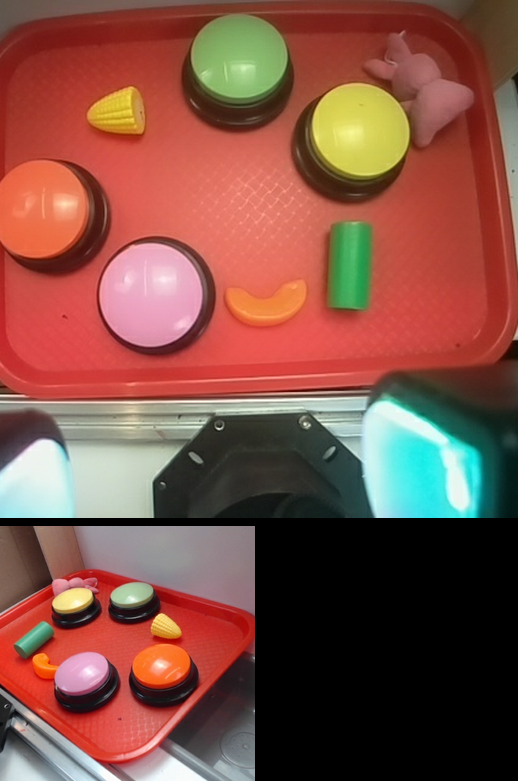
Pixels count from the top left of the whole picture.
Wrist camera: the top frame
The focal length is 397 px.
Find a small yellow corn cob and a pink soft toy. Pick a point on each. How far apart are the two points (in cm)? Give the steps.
Small yellow corn cob: pixel (119, 110), depth ~ 28.8 cm
Pink soft toy: pixel (422, 90), depth ~ 28.1 cm
Offset across the image ~ 22.5 cm
Depth offset = 28.8 - 28.1 = 0.7 cm
Total distance = sqrt(offset across the image**2 + depth offset**2) = sqrt(22.5**2 + 0.7**2) = 22.5 cm
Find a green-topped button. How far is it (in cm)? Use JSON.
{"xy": [238, 60], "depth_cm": 27.4}
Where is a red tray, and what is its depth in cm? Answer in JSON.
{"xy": [482, 240], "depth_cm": 29.7}
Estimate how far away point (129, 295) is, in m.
0.27
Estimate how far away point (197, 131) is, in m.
0.30
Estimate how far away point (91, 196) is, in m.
0.28
